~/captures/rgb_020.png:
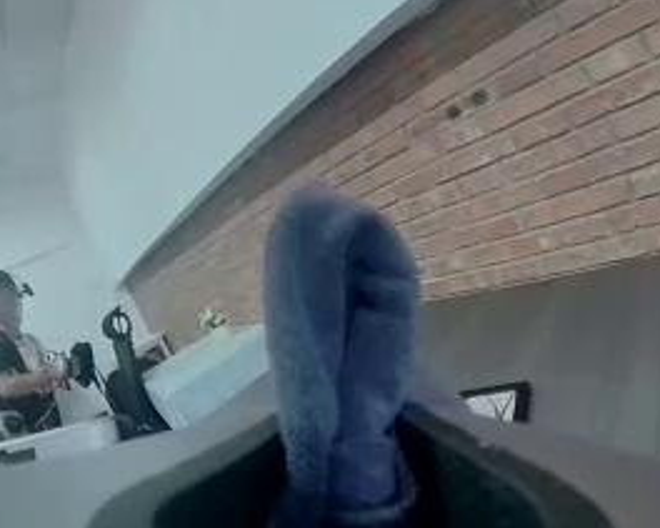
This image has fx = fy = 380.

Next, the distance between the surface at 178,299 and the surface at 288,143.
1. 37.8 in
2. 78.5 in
2.
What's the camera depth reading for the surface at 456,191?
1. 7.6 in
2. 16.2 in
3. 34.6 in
3.
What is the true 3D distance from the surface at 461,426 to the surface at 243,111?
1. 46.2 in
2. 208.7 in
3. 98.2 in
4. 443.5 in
1.
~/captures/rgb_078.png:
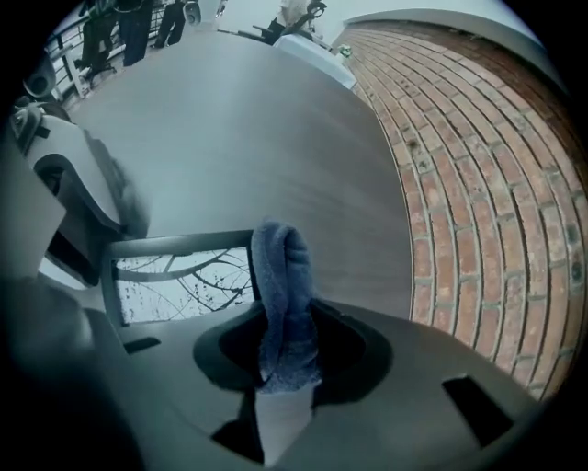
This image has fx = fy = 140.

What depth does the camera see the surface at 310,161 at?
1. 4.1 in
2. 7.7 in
2.
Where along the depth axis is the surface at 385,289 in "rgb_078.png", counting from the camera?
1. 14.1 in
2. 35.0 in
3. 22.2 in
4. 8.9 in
4.
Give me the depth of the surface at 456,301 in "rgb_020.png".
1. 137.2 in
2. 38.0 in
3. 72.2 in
2.
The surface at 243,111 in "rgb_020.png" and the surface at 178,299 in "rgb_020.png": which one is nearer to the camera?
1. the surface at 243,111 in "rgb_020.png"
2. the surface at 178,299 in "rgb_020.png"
1.
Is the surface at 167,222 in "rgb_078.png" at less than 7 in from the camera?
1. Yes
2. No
1.
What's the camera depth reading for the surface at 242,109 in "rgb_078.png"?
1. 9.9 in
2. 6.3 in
2.
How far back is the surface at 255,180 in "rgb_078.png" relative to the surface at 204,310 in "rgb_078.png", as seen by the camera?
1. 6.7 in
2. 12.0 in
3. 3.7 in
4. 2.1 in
4.
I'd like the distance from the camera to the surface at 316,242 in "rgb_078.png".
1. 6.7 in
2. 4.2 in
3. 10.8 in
1.
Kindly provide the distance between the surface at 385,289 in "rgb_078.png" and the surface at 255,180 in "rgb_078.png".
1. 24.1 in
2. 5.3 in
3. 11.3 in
3.
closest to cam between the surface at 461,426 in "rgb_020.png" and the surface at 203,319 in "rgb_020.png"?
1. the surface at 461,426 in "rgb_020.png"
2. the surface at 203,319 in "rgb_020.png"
1.
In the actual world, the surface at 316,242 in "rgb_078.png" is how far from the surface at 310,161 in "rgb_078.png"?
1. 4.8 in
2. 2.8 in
1.
